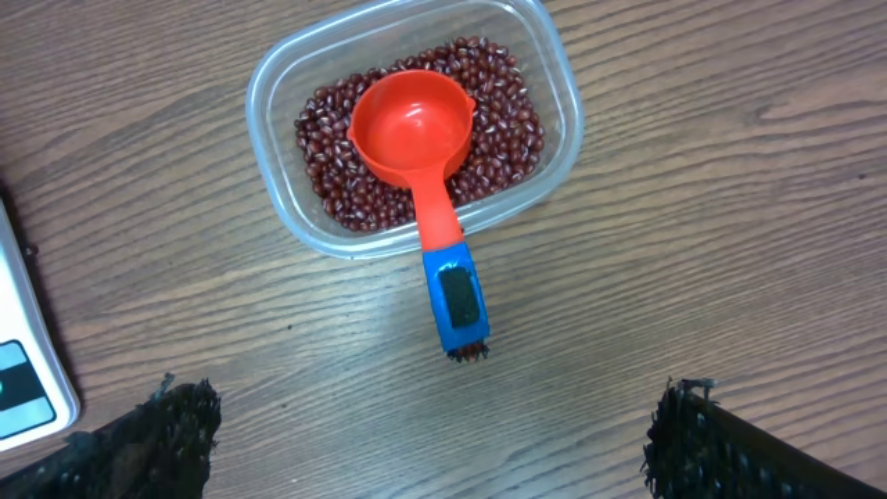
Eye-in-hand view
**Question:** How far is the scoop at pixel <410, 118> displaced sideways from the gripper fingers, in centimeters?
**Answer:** left 1.8 cm

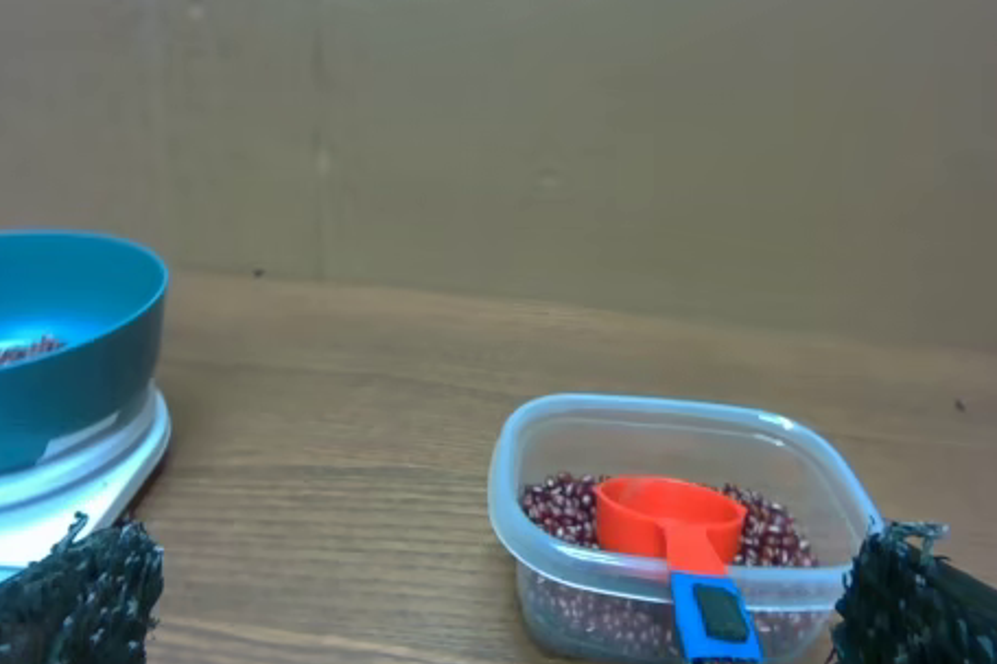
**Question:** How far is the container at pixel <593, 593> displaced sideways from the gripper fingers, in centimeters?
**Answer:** right 3.1 cm

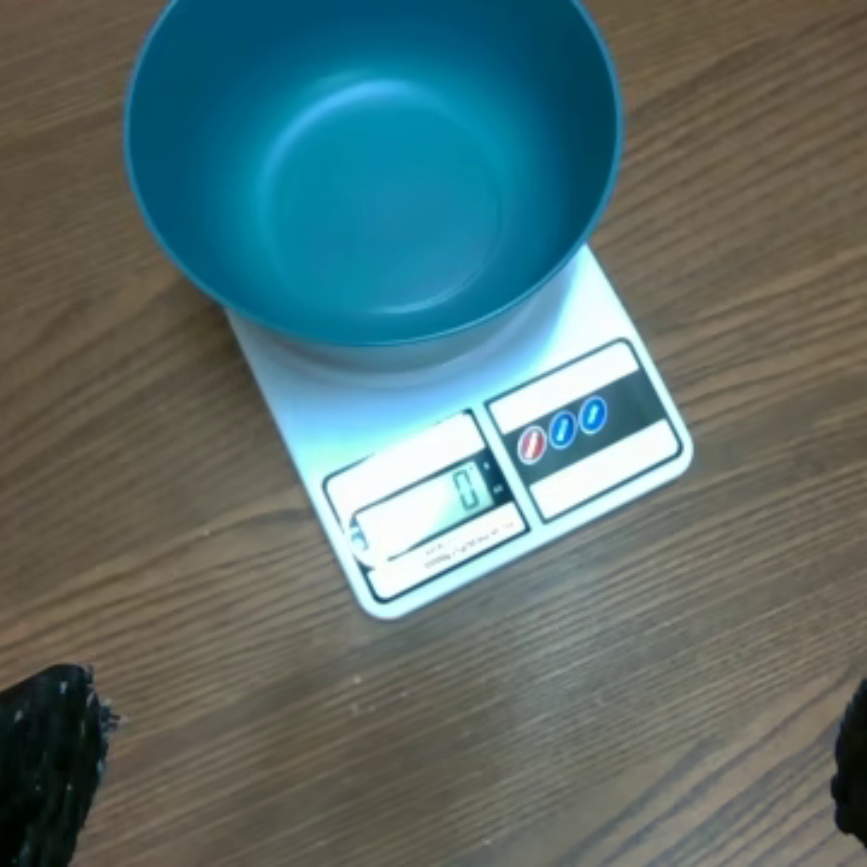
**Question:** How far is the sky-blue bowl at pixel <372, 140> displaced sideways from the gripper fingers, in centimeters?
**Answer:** left 4.7 cm

